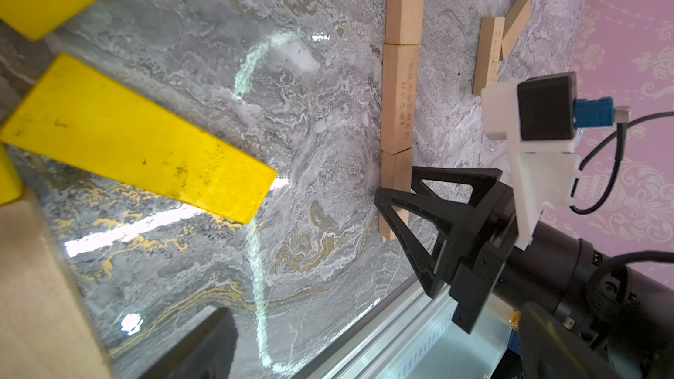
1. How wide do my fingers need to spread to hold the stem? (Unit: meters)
0.027
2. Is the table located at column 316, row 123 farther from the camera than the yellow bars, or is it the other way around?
table
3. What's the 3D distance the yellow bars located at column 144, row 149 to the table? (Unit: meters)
0.090
